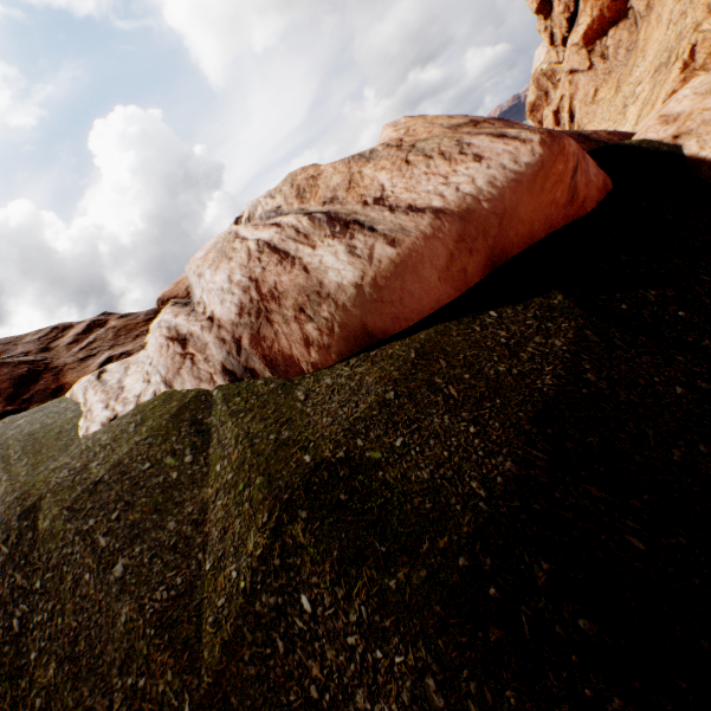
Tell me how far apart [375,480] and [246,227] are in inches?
169

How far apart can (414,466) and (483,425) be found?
25.7 inches

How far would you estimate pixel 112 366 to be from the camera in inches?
217

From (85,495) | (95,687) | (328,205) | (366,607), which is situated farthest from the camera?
(328,205)

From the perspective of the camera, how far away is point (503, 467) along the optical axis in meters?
2.76

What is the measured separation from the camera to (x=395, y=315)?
13.1 ft

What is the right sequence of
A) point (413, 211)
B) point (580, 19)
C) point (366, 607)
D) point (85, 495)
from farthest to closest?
point (580, 19)
point (413, 211)
point (85, 495)
point (366, 607)

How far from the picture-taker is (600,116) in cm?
3006

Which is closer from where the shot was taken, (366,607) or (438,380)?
(366,607)

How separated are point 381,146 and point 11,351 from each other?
8022mm

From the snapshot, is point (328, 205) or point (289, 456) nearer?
point (289, 456)

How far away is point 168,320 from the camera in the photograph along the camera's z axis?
15.9 feet

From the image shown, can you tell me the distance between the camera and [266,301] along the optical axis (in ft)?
14.3

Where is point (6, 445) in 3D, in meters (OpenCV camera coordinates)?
(-4.14, 1.06, 4.47)

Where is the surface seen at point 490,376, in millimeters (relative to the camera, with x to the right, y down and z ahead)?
(1184, 183, 3322)

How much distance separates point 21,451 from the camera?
4247 millimetres

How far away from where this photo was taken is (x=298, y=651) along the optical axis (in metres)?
2.34

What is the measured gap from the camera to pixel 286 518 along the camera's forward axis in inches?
107

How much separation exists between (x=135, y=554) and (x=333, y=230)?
13.0ft

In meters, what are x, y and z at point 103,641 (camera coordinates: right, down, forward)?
(-1.81, 2.06, 2.70)

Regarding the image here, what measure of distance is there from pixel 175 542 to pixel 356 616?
1.59 meters

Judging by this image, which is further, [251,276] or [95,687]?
[251,276]

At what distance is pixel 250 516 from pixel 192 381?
1930 mm
